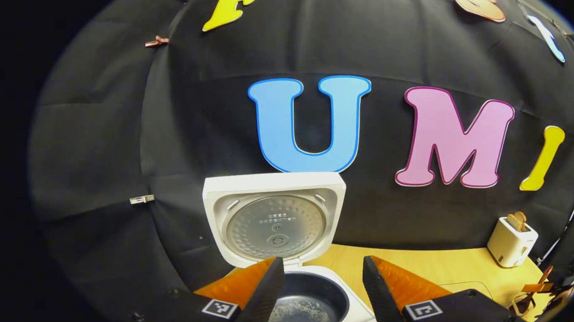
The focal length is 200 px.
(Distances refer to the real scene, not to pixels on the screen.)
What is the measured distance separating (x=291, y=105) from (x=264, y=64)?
167 millimetres

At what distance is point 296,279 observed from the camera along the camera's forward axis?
372mm

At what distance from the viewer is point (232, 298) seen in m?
0.082

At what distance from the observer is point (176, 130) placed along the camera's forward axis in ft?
2.294

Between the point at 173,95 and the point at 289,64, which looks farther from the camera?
the point at 173,95

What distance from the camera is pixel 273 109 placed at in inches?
21.43

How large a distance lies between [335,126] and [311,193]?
239mm

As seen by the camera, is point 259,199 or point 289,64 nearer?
point 259,199

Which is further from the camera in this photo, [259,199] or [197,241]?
[197,241]

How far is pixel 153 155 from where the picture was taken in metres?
0.667

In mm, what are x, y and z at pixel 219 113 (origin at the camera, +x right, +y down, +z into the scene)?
(-229, -177, 622)

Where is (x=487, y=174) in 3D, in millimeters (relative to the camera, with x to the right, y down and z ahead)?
(562, 34, 354)

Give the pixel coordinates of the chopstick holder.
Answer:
(526, 301)

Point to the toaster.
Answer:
(511, 241)

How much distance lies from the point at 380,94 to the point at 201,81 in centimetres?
57.4

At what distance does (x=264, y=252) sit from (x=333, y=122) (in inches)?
15.29

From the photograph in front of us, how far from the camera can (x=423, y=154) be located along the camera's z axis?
1.405 feet

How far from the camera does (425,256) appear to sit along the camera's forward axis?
0.519 m

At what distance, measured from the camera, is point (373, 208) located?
53.8 cm
